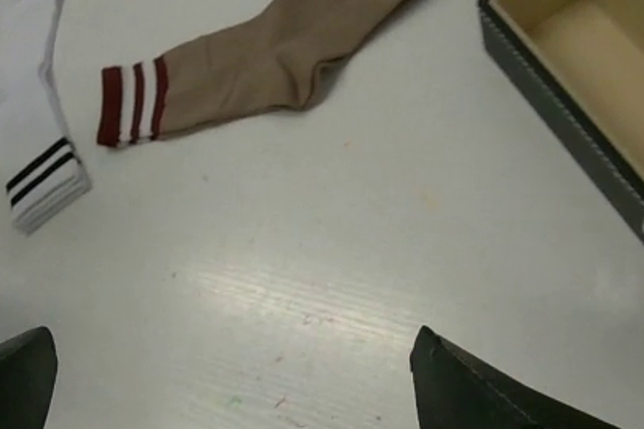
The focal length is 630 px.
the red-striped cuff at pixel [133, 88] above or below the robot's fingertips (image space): Above.
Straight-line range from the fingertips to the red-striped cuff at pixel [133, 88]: 16 in.
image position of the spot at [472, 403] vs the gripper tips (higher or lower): Lower.
